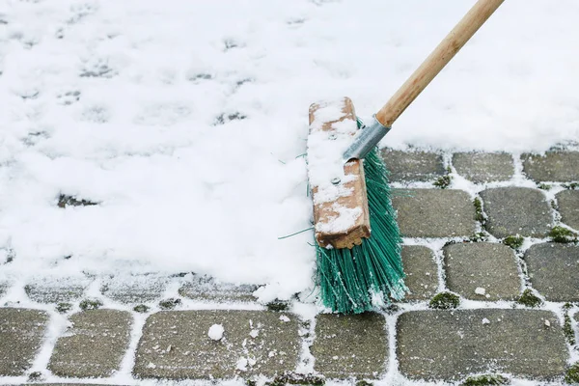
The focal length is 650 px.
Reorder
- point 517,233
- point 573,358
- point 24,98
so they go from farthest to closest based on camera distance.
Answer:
point 24,98
point 517,233
point 573,358

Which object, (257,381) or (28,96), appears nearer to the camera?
(257,381)

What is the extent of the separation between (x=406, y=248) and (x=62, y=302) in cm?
114

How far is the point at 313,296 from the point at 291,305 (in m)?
0.07

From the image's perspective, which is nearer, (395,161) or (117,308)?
(117,308)

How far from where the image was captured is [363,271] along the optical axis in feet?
6.38

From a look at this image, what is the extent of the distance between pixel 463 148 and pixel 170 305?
4.08ft

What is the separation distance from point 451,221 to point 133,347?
1.13 metres

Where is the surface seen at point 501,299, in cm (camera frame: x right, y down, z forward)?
(66, 33, 203)

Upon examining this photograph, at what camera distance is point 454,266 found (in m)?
2.13

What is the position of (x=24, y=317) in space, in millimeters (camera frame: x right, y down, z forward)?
(-841, 397, 2076)

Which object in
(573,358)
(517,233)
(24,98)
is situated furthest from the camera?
(24,98)

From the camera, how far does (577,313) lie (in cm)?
198

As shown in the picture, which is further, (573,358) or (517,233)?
(517,233)

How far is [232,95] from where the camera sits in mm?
2715

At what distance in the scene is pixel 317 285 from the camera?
207 cm

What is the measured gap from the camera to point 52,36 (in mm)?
3018

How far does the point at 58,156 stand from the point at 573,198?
1907 millimetres

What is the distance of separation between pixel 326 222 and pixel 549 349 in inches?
29.4

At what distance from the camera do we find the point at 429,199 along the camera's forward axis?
234 centimetres

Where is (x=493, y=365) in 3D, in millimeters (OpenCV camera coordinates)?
(584, 493, 1872)

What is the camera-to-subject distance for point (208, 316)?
6.71ft

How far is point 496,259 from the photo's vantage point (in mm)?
2143
